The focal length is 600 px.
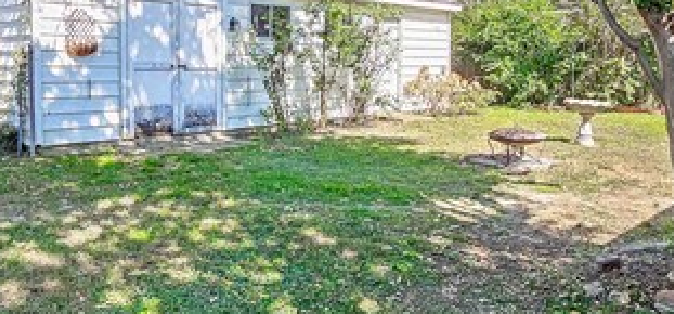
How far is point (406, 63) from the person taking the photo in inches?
466

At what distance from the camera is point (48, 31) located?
7.18m

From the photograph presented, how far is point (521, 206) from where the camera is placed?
5.06m

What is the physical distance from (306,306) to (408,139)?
5.83 m

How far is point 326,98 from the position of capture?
9931 millimetres

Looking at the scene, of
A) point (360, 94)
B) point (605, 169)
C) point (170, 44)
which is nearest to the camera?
point (605, 169)

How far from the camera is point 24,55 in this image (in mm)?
7035

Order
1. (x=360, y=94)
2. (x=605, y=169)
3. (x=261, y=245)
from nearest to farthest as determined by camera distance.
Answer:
(x=261, y=245) → (x=605, y=169) → (x=360, y=94)

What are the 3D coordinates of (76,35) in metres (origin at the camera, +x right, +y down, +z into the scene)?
(-3.18, -1.50, 7.40)

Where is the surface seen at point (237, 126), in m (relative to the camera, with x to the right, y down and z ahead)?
(-1.52, -0.49, 9.34)

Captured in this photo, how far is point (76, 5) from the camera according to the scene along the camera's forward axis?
7375 millimetres

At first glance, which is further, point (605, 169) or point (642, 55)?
point (605, 169)

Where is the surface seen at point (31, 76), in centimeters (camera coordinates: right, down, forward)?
(-355, -95, 709)

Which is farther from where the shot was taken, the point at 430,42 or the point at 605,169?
the point at 430,42

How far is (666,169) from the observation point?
6.60 metres

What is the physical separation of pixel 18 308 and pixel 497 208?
11.4 ft

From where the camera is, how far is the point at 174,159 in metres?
6.89

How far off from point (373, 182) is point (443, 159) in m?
1.69

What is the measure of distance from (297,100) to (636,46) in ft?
23.2

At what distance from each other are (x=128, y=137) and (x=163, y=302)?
213 inches

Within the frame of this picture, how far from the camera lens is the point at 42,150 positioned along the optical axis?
7.28 metres

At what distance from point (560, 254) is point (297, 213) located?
6.28ft

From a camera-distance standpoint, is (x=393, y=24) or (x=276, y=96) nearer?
(x=276, y=96)
